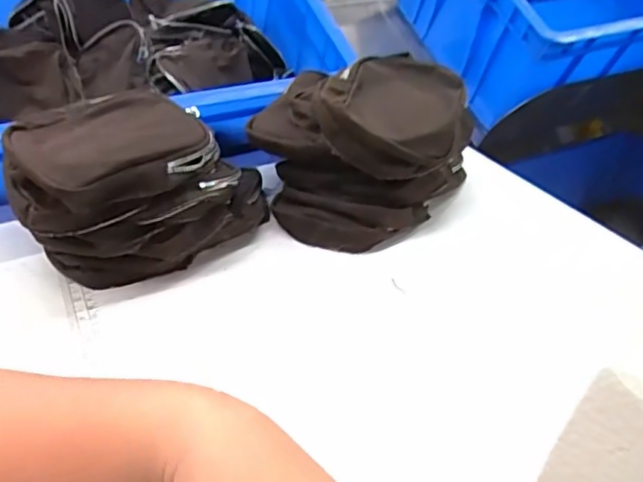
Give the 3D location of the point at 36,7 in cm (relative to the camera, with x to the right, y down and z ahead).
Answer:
(-34.8, -28.6, 72.3)

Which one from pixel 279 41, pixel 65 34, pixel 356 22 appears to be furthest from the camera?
pixel 356 22

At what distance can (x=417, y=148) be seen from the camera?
1.646 feet

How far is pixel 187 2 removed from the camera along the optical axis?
733mm

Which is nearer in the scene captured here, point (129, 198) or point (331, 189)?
point (129, 198)

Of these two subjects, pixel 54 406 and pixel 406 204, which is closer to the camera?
pixel 54 406

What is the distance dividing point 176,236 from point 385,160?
0.184m

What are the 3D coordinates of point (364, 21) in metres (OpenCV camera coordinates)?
(0.078, -0.398, 1.073)

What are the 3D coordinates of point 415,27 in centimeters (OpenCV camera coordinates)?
(16.7, -37.8, 104.9)

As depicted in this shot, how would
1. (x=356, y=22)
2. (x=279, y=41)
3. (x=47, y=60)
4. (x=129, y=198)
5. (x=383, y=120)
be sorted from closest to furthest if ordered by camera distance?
(x=129, y=198), (x=383, y=120), (x=47, y=60), (x=279, y=41), (x=356, y=22)

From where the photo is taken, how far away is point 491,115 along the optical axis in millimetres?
935

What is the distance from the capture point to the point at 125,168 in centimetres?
42.0

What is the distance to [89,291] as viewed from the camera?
0.466 metres

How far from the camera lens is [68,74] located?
64.5cm

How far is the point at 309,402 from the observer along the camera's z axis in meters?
0.458

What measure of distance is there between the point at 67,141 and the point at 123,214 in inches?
2.90

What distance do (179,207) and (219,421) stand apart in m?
0.260

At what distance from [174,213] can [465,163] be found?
31.9 cm

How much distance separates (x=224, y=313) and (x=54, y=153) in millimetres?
172

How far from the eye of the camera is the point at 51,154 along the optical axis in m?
0.425

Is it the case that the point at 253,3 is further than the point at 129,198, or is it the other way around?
the point at 253,3

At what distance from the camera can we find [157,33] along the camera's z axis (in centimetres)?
70.2

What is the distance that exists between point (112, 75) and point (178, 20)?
12.7 cm
